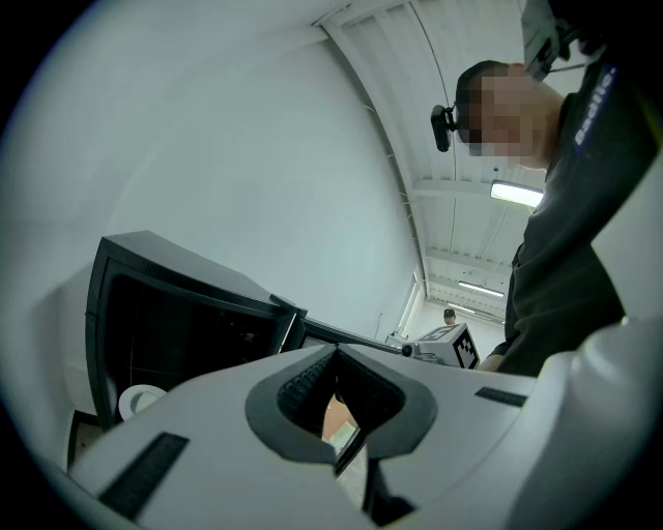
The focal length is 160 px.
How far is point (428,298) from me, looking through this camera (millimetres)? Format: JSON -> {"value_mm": 4198}
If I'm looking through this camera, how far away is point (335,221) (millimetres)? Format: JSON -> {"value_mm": 1095}
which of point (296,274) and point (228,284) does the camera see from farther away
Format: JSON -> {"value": "point (296,274)"}
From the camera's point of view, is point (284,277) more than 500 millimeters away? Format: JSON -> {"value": true}
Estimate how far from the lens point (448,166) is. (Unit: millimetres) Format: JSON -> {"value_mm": 1367}
